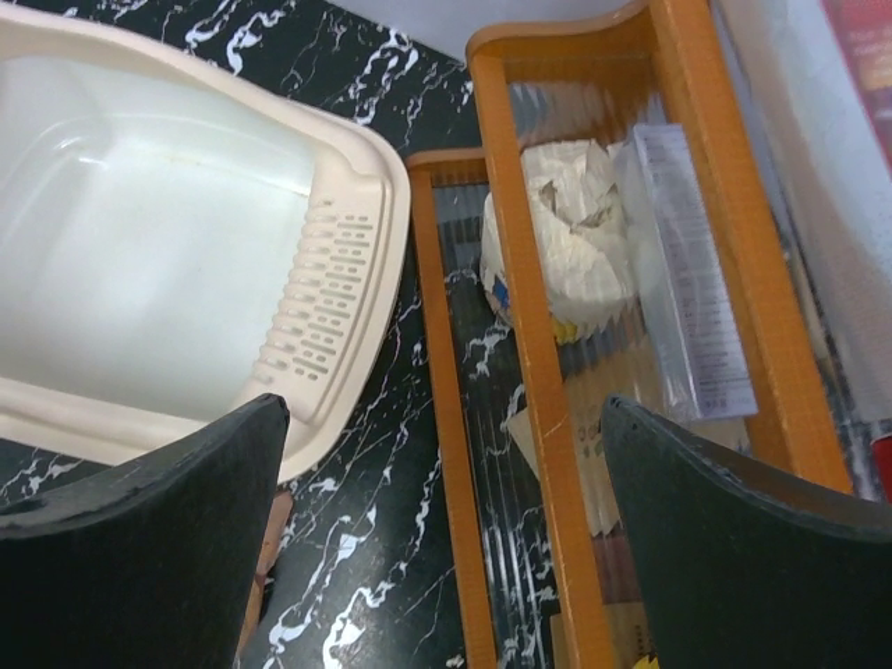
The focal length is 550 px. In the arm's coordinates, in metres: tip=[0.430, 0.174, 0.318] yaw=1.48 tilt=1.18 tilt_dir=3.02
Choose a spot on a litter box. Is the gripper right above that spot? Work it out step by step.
Litter box: pixel (202, 229)
Spot straight below the gripper: (419, 481)
Offset right in the image ≈ -0.191 m
Offset up in the image ≈ 0.209 m
Image right, in the arm's axes = (cos(yaw), sin(yaw)) = (cos(1.48), sin(1.48)) = (0.091, 0.996)
Image up, in the arm's axes = (-sin(yaw), cos(yaw)) = (-0.996, 0.091)
Move = offset right * image right + offset up * image up = -0.191 * (0.091, 0.996) + 0.209 * (-0.996, 0.091) = (-0.226, -0.171) m
New position = tip + move = (0.430, 0.174) + (-0.226, -0.171) = (0.204, 0.003) m
Distance to move = sqrt((-0.226)^2 + (-0.171)^2) = 0.283 m
Lined up (within 0.02 m)? 0.283 >= 0.02, so no
